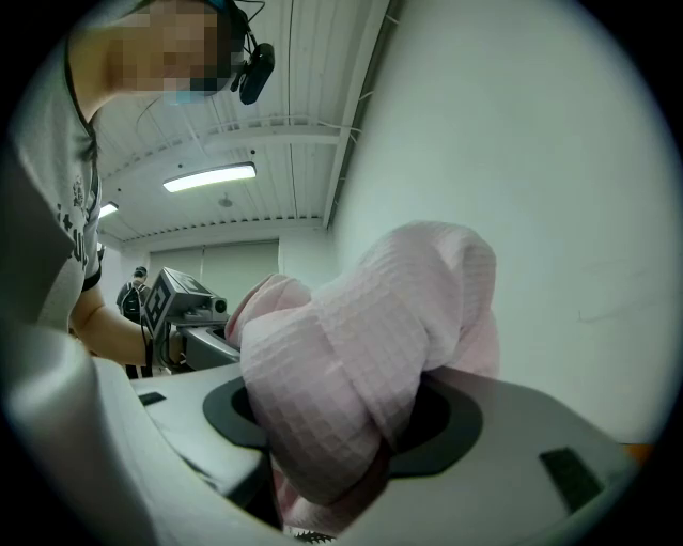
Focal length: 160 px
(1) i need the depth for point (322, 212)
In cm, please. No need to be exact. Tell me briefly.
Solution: Somewhere near 305 cm.
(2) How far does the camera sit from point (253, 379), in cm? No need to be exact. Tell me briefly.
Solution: About 6 cm.
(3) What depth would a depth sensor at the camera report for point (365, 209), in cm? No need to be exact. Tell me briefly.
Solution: About 144 cm from the camera.
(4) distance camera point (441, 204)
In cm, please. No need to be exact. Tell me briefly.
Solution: That's 57 cm.
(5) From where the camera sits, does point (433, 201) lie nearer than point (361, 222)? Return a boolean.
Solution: true
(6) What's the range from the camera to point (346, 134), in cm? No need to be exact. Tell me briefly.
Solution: I'd say 130 cm.
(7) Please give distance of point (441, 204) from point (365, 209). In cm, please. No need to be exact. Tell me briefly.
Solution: About 94 cm, straight-line.
